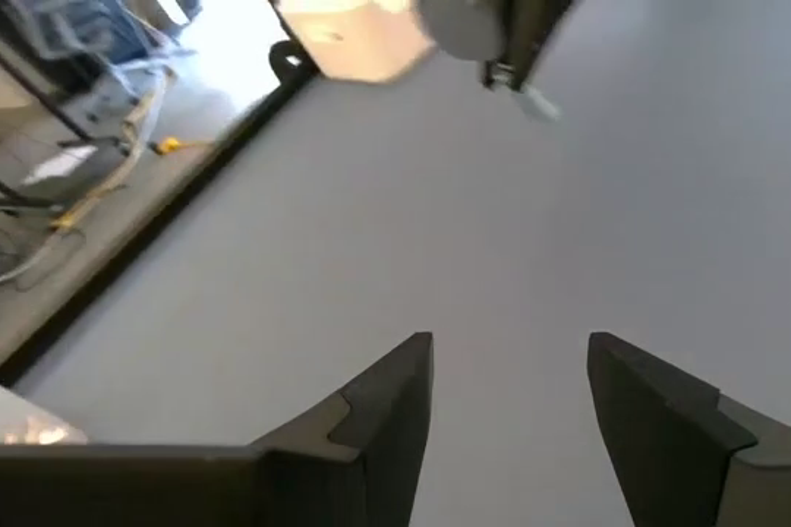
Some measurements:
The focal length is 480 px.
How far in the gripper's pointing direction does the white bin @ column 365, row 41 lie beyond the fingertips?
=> 0.404 meters
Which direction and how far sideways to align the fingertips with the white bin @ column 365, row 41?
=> left 0.108 meters
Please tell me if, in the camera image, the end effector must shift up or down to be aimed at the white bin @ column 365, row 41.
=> up
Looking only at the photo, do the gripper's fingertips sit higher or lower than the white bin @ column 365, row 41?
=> lower
